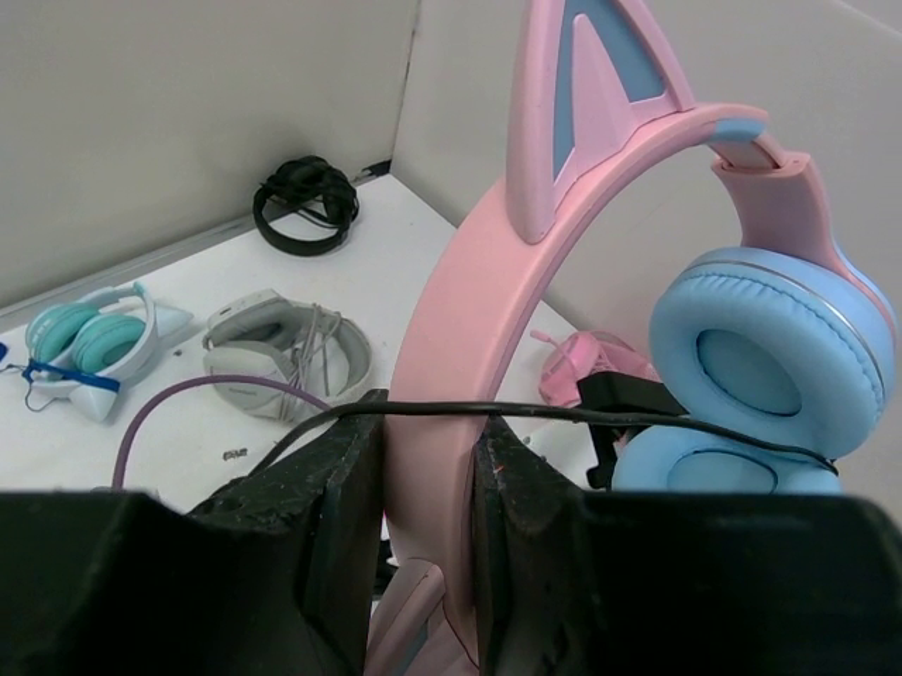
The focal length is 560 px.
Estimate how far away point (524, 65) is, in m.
0.094
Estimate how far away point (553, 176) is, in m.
0.101
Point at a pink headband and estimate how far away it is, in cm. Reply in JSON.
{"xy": [612, 134], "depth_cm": 10.8}
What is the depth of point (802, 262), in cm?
18.1
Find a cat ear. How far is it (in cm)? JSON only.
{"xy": [599, 73], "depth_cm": 10.3}
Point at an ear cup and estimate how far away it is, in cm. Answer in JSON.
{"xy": [107, 337], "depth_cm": 63.8}
